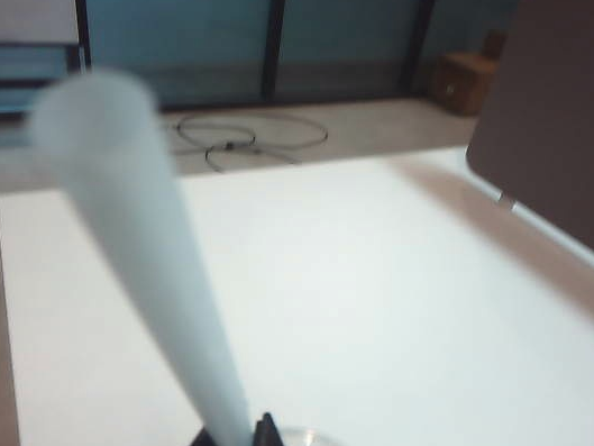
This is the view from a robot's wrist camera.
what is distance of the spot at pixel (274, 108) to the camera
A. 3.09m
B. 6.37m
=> A
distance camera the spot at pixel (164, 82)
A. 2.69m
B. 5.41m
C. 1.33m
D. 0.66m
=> A
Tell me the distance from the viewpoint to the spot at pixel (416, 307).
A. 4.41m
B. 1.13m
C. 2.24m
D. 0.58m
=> D
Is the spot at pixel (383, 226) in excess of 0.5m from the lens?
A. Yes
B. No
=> A
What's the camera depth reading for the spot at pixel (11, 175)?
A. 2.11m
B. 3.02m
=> A
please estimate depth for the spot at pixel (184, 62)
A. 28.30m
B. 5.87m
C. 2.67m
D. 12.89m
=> C
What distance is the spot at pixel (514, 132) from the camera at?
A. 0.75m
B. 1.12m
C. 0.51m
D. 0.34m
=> A
